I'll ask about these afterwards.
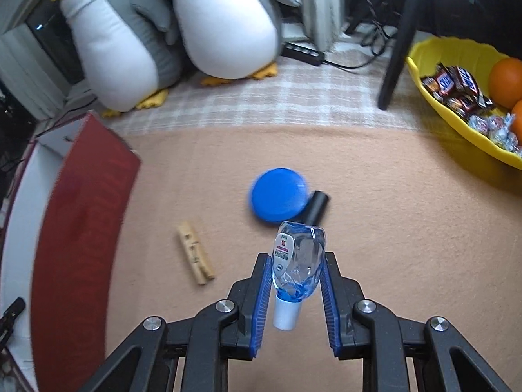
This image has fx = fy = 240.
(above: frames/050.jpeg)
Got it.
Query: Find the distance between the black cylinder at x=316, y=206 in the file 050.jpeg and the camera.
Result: Depth: 19.3 cm.
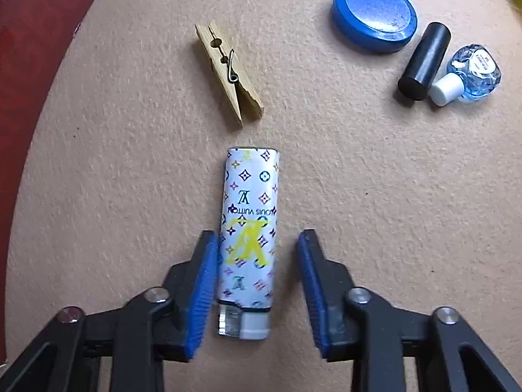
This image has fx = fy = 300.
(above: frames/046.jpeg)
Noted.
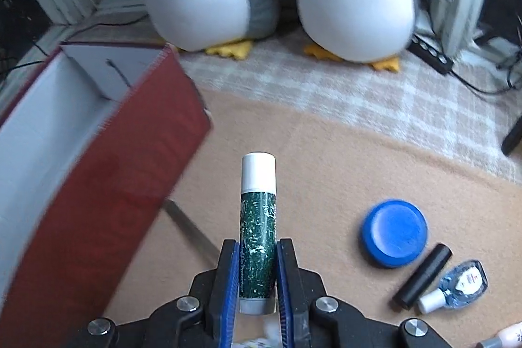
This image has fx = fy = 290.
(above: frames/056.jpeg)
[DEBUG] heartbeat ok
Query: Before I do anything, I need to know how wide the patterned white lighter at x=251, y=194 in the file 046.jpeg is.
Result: My estimate is 2.3 cm.
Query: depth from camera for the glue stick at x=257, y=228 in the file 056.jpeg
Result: That's 11.8 cm.
